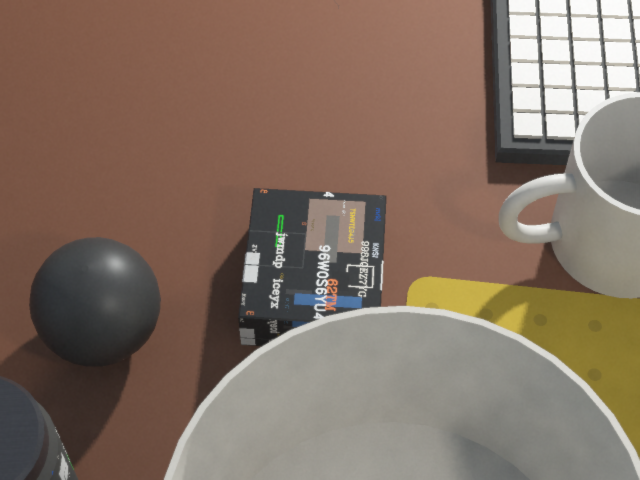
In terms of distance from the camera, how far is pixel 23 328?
0.678 meters

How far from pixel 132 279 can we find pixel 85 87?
18.6 centimetres

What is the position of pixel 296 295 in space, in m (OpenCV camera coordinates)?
(-0.012, 0.029, 0.652)

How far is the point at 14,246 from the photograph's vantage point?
706mm

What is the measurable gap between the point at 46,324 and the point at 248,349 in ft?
0.360

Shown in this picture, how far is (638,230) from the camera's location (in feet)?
2.068

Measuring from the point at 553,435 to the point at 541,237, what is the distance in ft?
0.452

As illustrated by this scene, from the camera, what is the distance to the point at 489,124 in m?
0.751

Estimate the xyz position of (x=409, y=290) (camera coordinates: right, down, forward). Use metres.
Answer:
(0.049, 0.028, 0.689)

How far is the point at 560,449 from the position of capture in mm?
580

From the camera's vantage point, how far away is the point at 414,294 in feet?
2.257

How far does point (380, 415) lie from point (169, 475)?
0.155 meters

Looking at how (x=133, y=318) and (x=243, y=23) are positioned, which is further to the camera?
(x=243, y=23)

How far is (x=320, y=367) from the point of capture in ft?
1.902

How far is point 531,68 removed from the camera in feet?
2.466

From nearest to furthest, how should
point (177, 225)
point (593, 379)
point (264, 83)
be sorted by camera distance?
point (593, 379) < point (177, 225) < point (264, 83)
